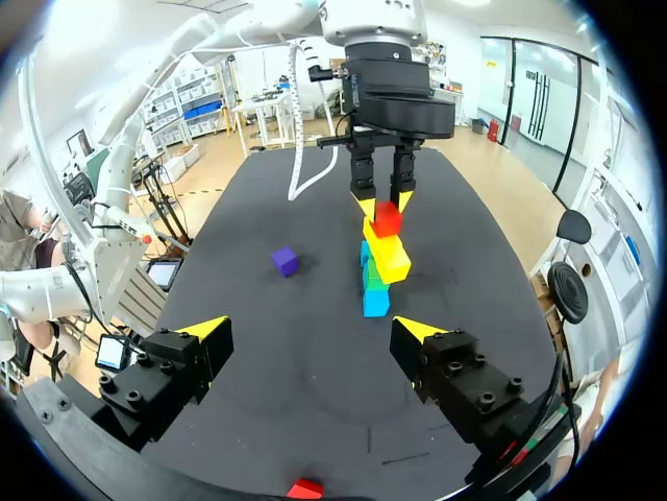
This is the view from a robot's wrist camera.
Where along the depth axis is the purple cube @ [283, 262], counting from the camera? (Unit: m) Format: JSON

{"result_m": 0.326}

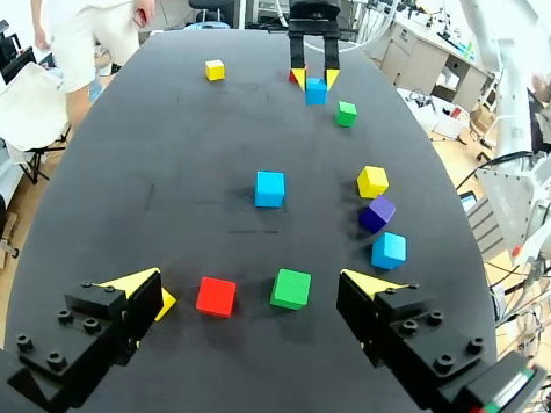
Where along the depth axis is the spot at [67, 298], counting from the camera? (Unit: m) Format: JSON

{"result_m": 0.056}

